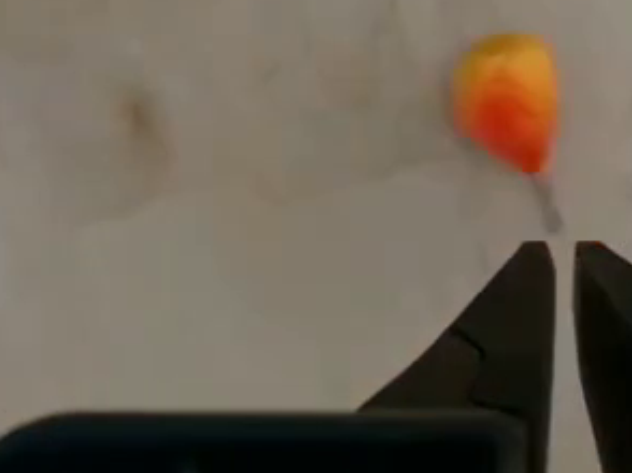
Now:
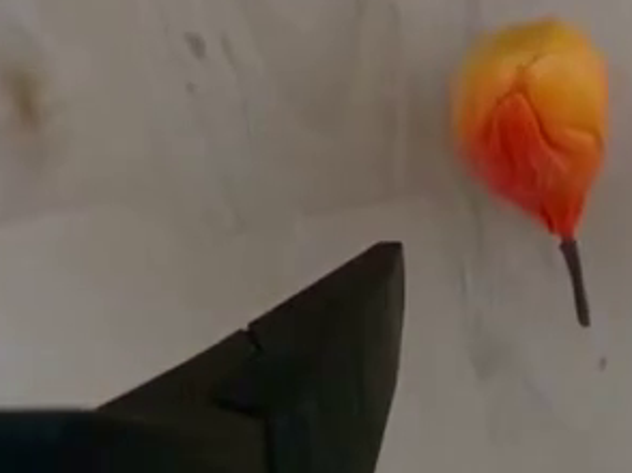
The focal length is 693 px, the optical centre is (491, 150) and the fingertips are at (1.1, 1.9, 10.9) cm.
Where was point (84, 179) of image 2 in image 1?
[189, 171]
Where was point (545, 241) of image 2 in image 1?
[521, 181]
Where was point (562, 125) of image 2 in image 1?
[531, 101]
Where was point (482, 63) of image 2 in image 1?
[473, 65]
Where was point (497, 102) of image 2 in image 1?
[486, 89]
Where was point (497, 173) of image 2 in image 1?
[492, 136]
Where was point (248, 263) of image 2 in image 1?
[314, 220]
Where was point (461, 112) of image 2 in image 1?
[462, 98]
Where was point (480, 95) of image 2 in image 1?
[476, 80]
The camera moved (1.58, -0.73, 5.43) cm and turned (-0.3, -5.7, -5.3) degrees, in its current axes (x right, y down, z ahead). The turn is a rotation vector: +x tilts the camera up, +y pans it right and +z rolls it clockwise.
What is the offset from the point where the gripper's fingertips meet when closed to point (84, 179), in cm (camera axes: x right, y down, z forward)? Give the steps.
Same point in image 1: (189, 171)
Lens distortion: small
Corrected for the turn = (189, 171) rotated by (0.3, 5.7, 5.3) degrees = (267, 143)
Disparity in x = 267 - 84 = 183 px
Pixels from centre = 267 - 491 = -224 px
Depth = (focal length × move right - pixels from centre × move ahead) / disparity = (693 × 1.58 - (-224) × 5.43) / 183 = (1094.94 - (-1216.32)) / 183 = 2311.26 / 183 = 12.6 cm
Right of the camera = (x - centre x) × depth / focal length = (84 - 491) × 12.6 / 693 = -7.4 cm
Down from the camera = (y - centre y) × depth / focal length = (179 - 150) × 12.6 / 693 = 0.5 cm
From the fingertips = (right, down, depth) - fingertips = (-7.4, 0.5, 12.6) - (1.1, 1.9, 10.9) = (-8.5, -1.4, 1.7) cm
Is that point where the fingertips would close? no
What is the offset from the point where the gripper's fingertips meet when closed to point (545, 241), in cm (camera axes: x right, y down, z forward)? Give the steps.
Same point in image 1: (521, 181)
Lens distortion: small
Corrected for the turn = (521, 181) rotated by (0.3, 5.7, 5.3) degrees = (588, 184)
Disparity in y = 184 - 241 = -57 px
Pixels from centre = 184 - 150 = 34 px
Depth = (focal length × move down - pixels from centre × move ahead) / disparity = (693 × (-0.73) - 34 × 5.43) / (-57) = (-505.89 - 184.62) / (-57) = -690.51 / (-57) = 12.1 cm
Right of the camera = (x - centre x) × depth / focal length = (545 - 491) × 12.1 / 693 = 0.9 cm
Down from the camera = (y - centre y) × depth / focal length = (241 - 150) × 12.1 / 693 = 1.6 cm
From the fingertips = (right, down, depth) - fingertips = (0.9, 1.6, 12.1) - (1.1, 1.9, 10.9) = (-0.2, -0.3, 1.2) cm
Is that point where the fingertips would close? maybe
